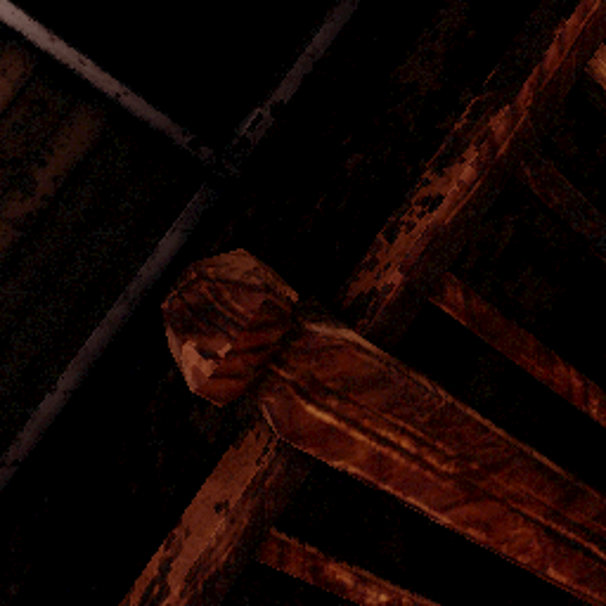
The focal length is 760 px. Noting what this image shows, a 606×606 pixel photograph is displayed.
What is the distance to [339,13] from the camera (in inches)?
155

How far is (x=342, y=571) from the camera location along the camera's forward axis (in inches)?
43.1

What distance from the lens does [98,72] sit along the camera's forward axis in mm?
3546

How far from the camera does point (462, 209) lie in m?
0.95

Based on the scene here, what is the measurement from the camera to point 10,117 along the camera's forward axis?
3607 mm

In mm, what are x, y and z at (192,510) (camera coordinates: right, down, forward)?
(-135, 250, 1055)

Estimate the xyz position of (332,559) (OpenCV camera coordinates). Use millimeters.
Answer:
(46, 325, 1088)

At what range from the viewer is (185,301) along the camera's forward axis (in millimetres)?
890

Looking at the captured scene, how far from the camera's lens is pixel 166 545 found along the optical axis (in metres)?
1.06

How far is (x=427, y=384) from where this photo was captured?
3.30 ft

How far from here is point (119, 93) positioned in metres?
3.61
